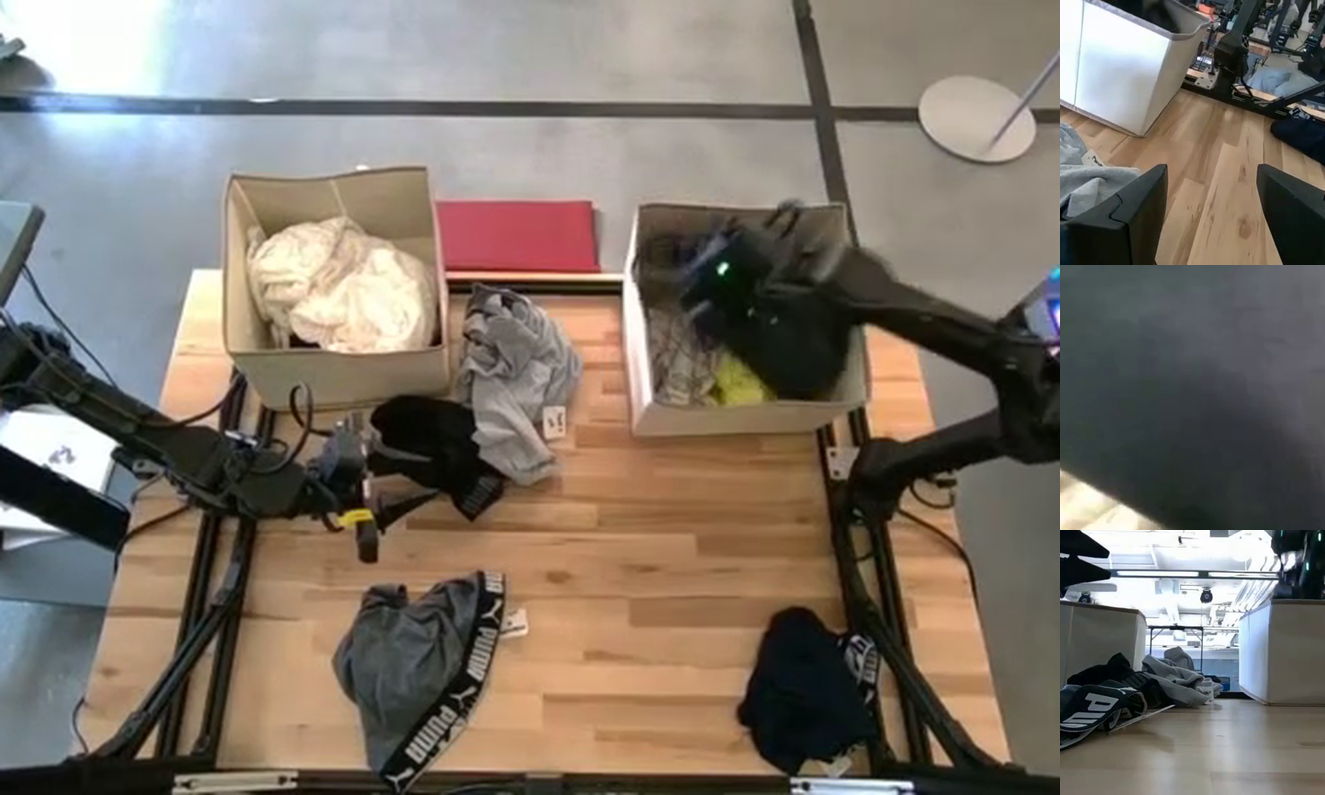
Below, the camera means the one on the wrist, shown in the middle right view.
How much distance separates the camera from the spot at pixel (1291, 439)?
Roughly 70 millimetres.
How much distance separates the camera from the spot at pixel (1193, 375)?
Roughly 79 millimetres.
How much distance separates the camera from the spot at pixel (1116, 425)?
Roughly 82 millimetres.
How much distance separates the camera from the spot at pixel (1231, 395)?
Roughly 76 millimetres.
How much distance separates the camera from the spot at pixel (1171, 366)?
Roughly 81 millimetres.
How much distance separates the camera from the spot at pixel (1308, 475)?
Roughly 68 millimetres.
